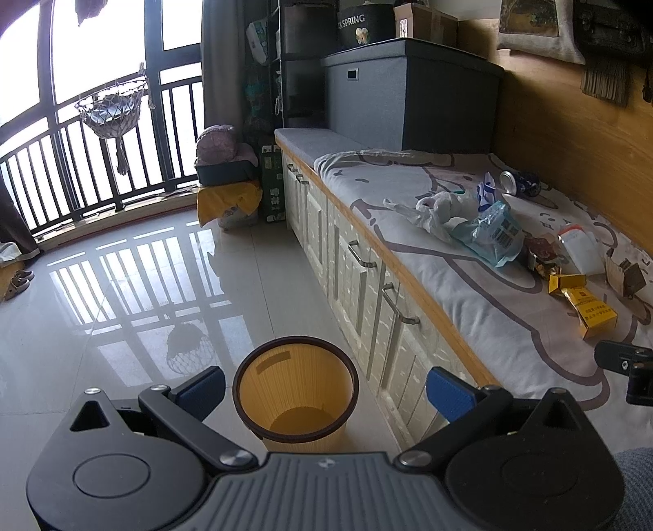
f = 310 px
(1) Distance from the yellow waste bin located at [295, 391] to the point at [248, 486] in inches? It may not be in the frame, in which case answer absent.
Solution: approx. 28.6 inches
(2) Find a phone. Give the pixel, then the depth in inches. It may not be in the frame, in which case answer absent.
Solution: absent
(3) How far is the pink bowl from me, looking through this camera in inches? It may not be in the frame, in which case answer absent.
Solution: absent
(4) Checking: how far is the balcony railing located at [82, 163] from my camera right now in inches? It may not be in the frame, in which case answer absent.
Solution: approx. 59.6 inches
